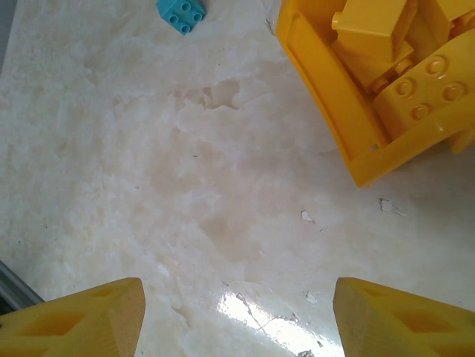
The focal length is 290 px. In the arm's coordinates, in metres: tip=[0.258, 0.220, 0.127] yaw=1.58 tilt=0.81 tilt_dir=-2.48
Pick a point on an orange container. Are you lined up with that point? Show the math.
Orange container: pixel (326, 97)
Where the gripper would land if lowered vertically: (334, 260)
Gap right in the picture ~ 0.011 m, ignoring height (the point only appears left of the landing spot because of the viewpoint)
Gap up in the picture ~ 0.095 m
Picture right, in the arm's axes = (cos(yaw), sin(yaw)) = (cos(1.58), sin(1.58)) = (-0.009, 1.000)
Picture up, in the arm's axes = (-sin(yaw), cos(yaw)) = (-1.000, -0.009)
Move = gap right * picture right + gap up * picture up = 0.011 * (-0.009, 1.000) + 0.095 * (-1.000, -0.009) = (-0.095, 0.010) m
New position = tip + move = (0.258, 0.220) + (-0.095, 0.010) = (0.163, 0.230) m
Distance to move = sqrt((-0.095)**2 + 0.010**2) = 0.096 m
Lined up (within 0.02 m)? 0.096 >= 0.02, so no
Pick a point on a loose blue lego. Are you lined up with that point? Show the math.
Loose blue lego: pixel (182, 13)
Where the gripper would land if lowered vertically: (334, 260)
Gap right in the picture ~ -0.118 m
Gap up in the picture ~ 0.215 m
Picture right, in the arm's axes = (cos(yaw), sin(yaw)) = (cos(1.58), sin(1.58)) = (-0.009, 1.000)
Picture up, in the arm's axes = (-sin(yaw), cos(yaw)) = (-1.000, -0.009)
Move = gap right * picture right + gap up * picture up = -0.118 * (-0.009, 1.000) + 0.215 * (-1.000, -0.009) = (-0.214, -0.120) m
New position = tip + move = (0.258, 0.220) + (-0.214, -0.120) = (0.044, 0.100) m
Distance to move = sqrt((-0.214)**2 + (-0.120)**2) = 0.245 m
Lined up (within 0.02 m)? 0.245 >= 0.02, so no
